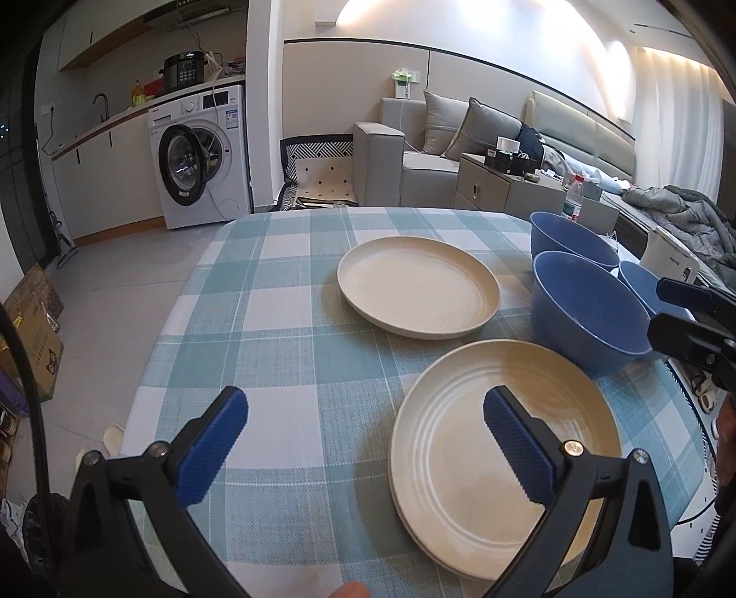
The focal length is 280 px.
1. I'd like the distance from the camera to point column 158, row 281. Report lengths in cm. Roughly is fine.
About 110 cm.
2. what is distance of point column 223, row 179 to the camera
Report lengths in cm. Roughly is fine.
I'd say 136 cm.
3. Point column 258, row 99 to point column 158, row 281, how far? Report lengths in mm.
Best guess: 1082 mm.
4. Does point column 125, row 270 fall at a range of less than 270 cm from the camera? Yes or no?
yes
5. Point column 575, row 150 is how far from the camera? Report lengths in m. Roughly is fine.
Its depth is about 1.76 m.
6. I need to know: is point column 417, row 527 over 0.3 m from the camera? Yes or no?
no
